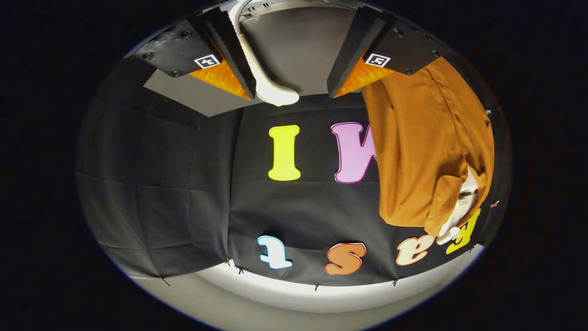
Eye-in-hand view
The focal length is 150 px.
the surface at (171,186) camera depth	63 centimeters
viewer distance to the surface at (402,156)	21 centimeters
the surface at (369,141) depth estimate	63 centimeters
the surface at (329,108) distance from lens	73 centimeters
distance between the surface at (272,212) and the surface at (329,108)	71 centimeters
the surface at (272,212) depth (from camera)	78 centimeters
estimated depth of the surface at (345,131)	68 centimeters
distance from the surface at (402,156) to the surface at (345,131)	50 centimeters
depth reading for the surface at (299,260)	66 centimeters
